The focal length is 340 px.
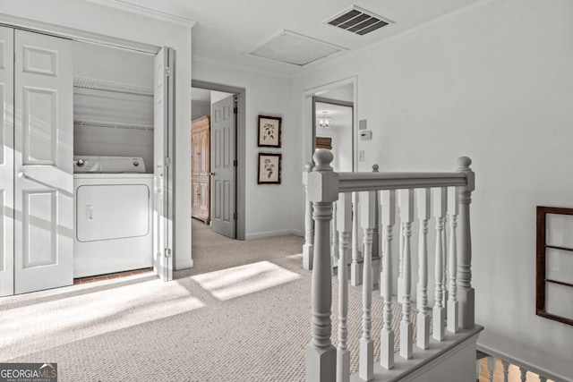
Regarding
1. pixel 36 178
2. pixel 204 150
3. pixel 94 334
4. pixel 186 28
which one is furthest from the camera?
pixel 204 150

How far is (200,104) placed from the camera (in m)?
7.18

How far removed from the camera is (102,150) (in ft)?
11.4

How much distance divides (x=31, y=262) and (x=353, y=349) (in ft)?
8.41

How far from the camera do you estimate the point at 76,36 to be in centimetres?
279

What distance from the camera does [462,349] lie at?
1742mm

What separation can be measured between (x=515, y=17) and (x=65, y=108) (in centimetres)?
373

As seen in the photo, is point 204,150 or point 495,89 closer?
point 495,89

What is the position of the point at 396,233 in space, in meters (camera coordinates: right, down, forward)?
(1.21, 0.47, 3.75)

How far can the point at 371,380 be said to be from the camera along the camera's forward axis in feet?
4.39

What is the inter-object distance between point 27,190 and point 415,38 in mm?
3812

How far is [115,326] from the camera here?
2154 millimetres

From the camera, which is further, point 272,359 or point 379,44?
point 379,44

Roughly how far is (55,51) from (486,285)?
4072 millimetres

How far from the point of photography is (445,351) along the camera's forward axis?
5.27ft

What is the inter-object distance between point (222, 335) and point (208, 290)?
2.67ft

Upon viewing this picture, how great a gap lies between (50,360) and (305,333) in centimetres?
139

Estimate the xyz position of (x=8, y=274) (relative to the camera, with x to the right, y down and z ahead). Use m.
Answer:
(-2.14, 0.64, 2.61)

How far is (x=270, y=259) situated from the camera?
3770mm

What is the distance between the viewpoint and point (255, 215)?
498 cm

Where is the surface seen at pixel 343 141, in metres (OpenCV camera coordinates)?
(1.82, -1.58, 10.85)

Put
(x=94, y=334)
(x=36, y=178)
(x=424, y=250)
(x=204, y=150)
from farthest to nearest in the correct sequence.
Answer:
(x=204, y=150) > (x=36, y=178) > (x=94, y=334) > (x=424, y=250)
